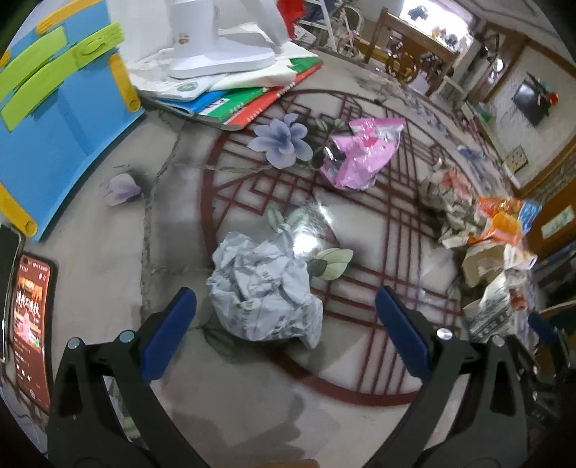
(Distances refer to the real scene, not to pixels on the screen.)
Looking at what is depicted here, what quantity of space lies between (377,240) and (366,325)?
0.080 meters

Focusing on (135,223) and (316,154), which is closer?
(135,223)

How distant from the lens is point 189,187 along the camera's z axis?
0.182 m

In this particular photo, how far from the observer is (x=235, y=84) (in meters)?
0.218

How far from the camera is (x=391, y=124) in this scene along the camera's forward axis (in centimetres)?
23.9

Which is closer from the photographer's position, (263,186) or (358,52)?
(263,186)

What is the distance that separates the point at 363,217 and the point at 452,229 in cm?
10.4

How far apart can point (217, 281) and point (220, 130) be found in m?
0.175

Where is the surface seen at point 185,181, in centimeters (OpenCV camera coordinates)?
(-9.2, -4.0, 18.4)

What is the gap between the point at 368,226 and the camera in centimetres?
20.0

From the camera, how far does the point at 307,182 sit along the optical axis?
8.24 inches

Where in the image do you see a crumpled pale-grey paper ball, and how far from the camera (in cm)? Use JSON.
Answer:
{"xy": [263, 295], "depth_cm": 10.8}

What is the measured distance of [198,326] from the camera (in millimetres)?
134

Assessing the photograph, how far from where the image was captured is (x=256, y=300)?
10.6cm

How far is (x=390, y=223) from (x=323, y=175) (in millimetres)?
84

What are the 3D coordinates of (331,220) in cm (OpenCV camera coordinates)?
(4.0, -0.4, 19.5)

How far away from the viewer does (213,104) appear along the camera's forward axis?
0.216 metres
